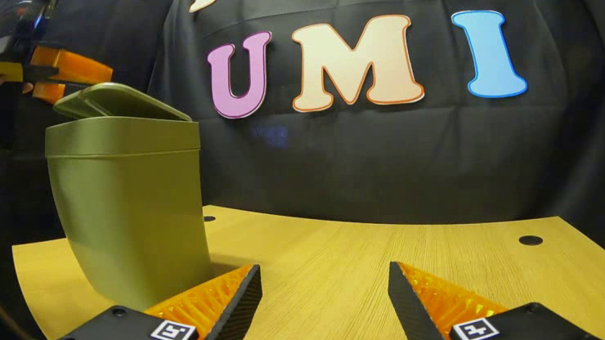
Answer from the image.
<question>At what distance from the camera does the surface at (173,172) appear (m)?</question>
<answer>Maybe 0.326 metres.</answer>
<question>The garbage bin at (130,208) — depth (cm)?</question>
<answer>Somewhere near 24.5 centimetres.</answer>
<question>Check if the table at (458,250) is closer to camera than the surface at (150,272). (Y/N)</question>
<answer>N</answer>
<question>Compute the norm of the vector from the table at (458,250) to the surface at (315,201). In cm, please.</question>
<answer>About 44.4 centimetres.</answer>
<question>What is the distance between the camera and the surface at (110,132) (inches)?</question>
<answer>Around 8.5 inches.</answer>
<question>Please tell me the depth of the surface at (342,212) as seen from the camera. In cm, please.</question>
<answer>74.3 centimetres or so.</answer>
